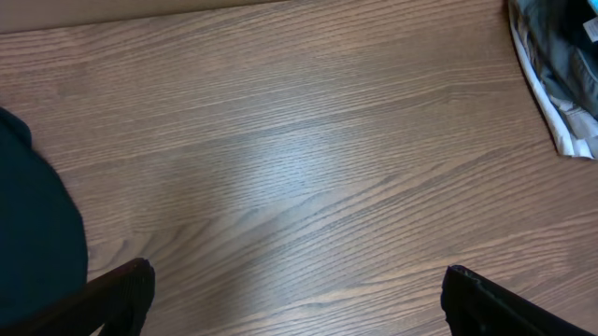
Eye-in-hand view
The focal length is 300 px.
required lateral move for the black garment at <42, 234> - left
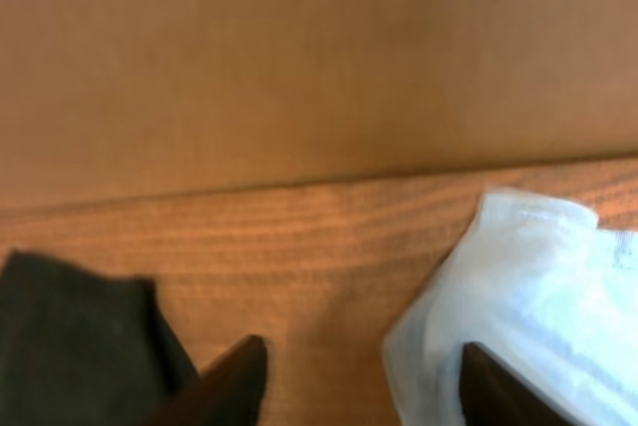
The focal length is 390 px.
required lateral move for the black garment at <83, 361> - left
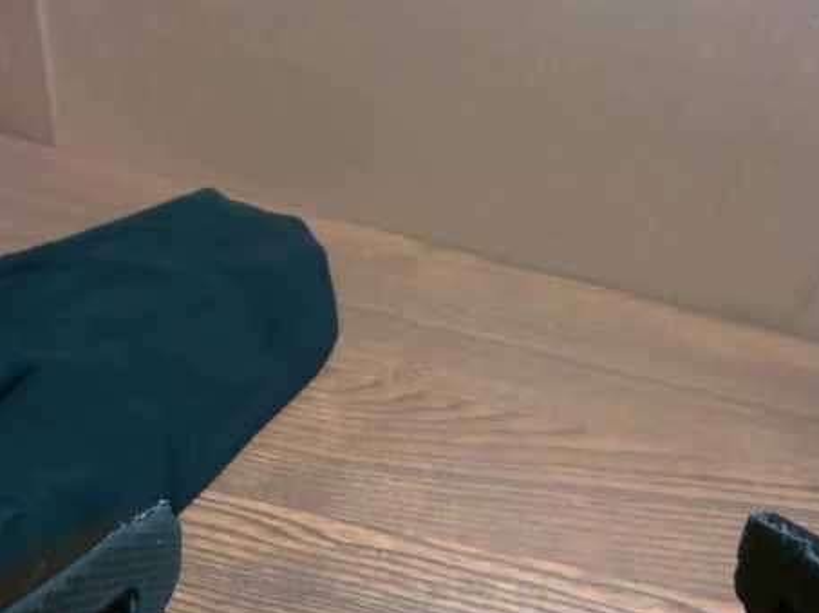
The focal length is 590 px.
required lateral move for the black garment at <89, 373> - left
